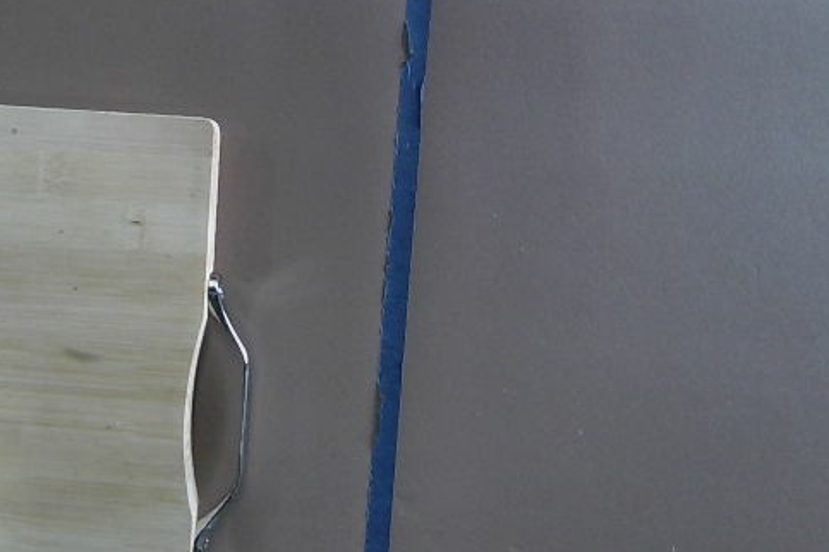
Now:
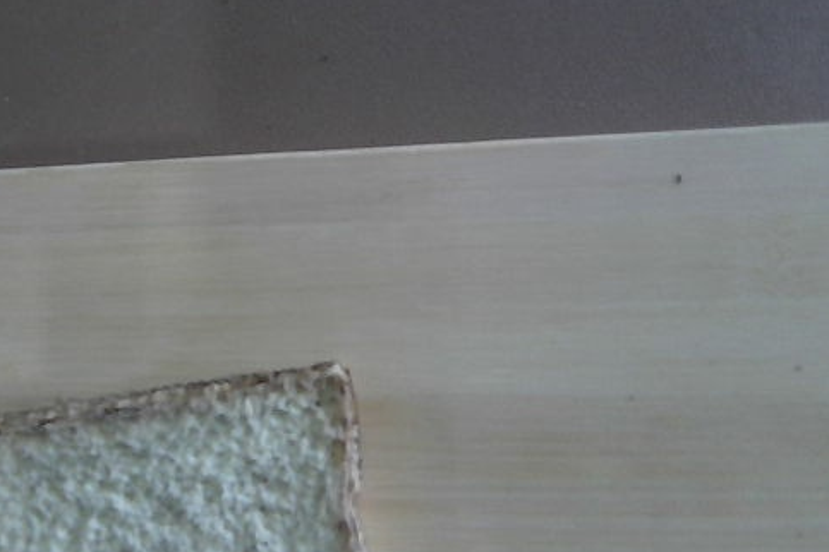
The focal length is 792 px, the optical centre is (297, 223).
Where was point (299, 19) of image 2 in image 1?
out of view
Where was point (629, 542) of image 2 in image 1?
out of view
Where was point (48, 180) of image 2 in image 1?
out of view
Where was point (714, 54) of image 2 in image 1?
[60, 65]
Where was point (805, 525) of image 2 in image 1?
[57, 309]
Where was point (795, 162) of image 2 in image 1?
[72, 127]
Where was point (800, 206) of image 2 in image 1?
[71, 150]
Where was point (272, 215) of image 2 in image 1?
out of view
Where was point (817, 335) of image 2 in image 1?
[72, 215]
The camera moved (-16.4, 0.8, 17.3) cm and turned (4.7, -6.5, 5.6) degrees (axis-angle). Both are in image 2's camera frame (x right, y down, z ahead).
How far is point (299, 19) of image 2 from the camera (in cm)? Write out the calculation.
In image 1: out of view, so can't triangulate
Estimated depth ≈ 19.9 cm
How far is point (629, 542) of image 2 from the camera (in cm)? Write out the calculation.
In image 1: out of view, so can't triangulate
Estimated depth ≈ 17.1 cm
